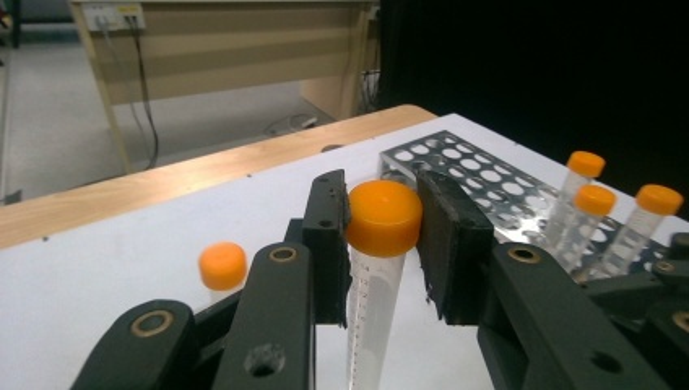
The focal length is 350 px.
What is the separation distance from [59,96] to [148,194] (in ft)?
7.715

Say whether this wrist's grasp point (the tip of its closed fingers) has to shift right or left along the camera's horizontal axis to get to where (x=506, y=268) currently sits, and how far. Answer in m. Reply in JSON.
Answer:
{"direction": "right", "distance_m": 0.021}

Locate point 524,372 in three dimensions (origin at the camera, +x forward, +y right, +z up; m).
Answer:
(0.065, 0.033, -0.033)

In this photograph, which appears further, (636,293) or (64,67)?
(64,67)

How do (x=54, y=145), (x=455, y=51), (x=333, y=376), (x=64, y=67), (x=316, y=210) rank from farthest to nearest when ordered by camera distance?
(x=64, y=67) → (x=54, y=145) → (x=455, y=51) → (x=333, y=376) → (x=316, y=210)

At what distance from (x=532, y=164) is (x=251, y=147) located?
15.82 inches

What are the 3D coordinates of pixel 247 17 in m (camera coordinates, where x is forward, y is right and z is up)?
(1.392, -0.384, 0.707)

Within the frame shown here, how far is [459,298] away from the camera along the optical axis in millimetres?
80

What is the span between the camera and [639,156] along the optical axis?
84.0 cm

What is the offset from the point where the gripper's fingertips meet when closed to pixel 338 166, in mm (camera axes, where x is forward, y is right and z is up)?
(343, -17, 39)

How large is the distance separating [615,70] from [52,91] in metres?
2.809

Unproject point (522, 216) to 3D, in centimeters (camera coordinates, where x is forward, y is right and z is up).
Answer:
(28.3, 14.3, -1.7)

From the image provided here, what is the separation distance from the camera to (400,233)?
0.097 m

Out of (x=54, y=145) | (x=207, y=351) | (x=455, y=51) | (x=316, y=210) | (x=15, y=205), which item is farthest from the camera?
(x=54, y=145)

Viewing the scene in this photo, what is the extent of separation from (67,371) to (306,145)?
377 millimetres

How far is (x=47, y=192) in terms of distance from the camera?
140.4 cm

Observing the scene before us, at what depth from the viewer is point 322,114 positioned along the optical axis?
2.108m

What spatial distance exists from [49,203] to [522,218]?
18.62 inches

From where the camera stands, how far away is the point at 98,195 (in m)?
0.397

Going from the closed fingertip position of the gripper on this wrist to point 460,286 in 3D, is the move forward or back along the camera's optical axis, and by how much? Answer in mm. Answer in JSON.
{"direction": "back", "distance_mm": 32}

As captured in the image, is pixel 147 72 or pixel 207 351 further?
pixel 147 72

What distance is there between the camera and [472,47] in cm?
117.4

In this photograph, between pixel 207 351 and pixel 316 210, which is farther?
pixel 316 210

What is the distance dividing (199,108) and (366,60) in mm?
1019

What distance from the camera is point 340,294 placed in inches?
3.15

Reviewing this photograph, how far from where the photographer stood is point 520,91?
106.1 cm

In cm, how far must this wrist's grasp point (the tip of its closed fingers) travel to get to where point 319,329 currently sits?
18.9
